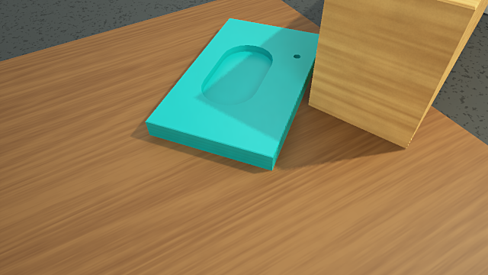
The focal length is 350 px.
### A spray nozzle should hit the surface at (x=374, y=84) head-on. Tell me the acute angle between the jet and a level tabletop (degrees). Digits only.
0

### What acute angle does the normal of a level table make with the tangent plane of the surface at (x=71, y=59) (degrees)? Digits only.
90

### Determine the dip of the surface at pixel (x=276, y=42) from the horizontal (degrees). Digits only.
0

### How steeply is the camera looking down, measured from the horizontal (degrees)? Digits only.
47

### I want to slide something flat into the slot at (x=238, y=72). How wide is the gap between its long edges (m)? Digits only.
0.04

